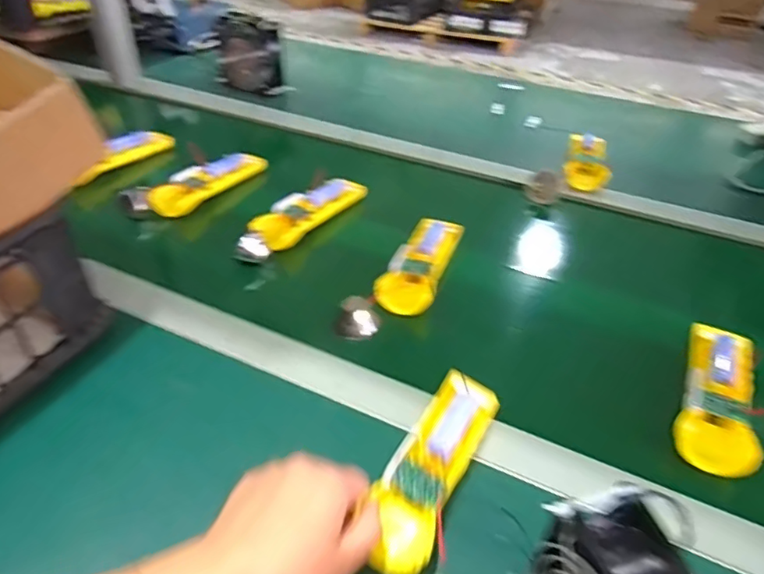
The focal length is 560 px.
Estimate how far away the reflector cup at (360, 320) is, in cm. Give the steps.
Edge pixels: (335, 322), (380, 322)
Real size ~ 4.4 cm
Size in the image = 380 - 335 = 45 px
Distance = focal length * real size / size in the image = 560 * 4.4 / 45 = 54.8 cm
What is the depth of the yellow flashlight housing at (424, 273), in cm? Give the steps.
Edge pixels: (435, 219), (394, 314)
Real size ~ 11.3 cm
Size in the image = sqrt((435 - 394)**2 + (314 - 219)**2) = 103 px
Distance = focal length * real size / size in the image = 560 * 11.3 / 103 = 61.4 cm
